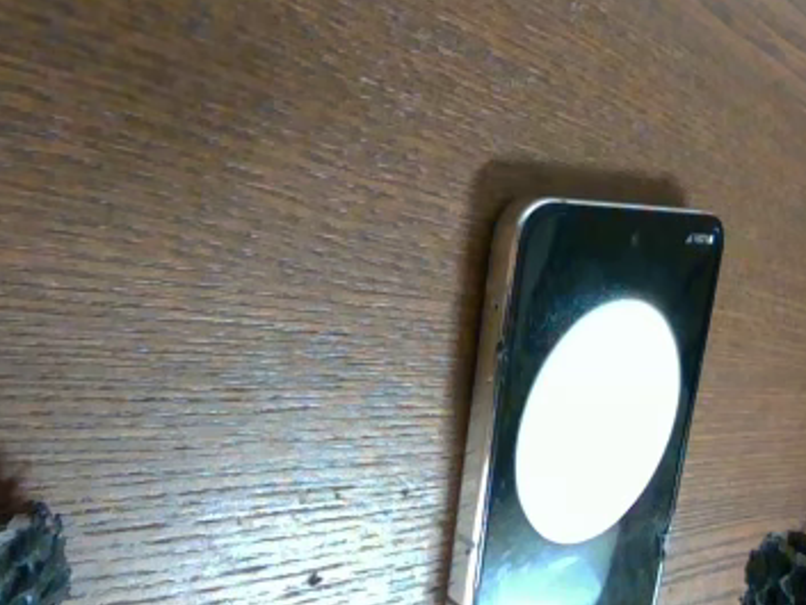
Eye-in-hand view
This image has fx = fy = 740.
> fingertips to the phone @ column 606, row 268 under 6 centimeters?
No.
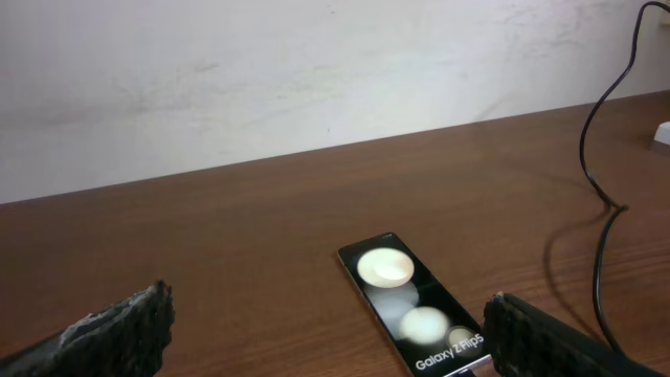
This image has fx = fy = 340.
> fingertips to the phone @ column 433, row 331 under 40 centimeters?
Yes.
